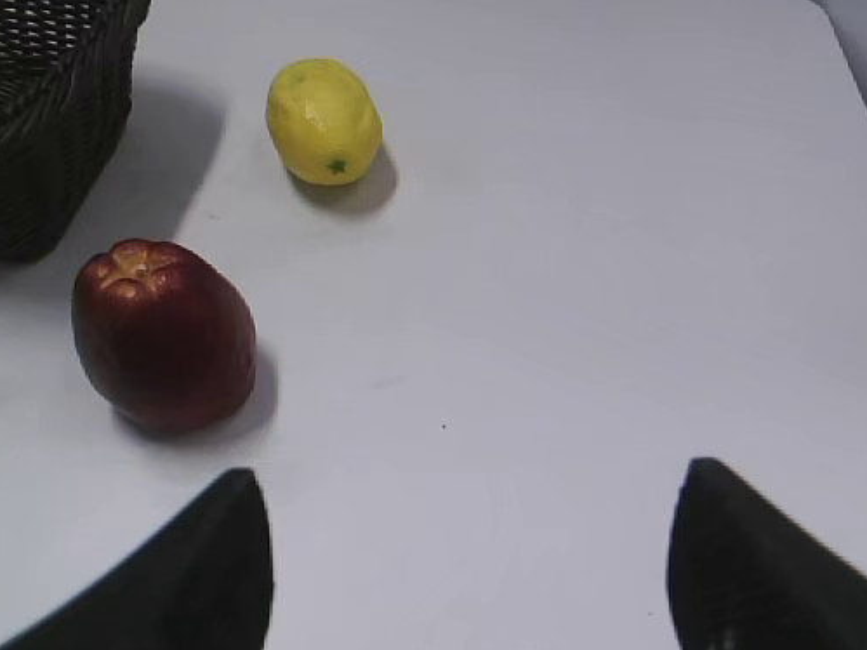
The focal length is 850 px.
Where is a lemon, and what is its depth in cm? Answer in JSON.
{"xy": [320, 115], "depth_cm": 45.0}
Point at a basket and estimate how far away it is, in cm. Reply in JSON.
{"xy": [26, 49], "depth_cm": 51.3}
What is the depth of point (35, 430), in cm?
39.0
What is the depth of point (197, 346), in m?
0.347
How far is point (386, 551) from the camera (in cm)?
35.8
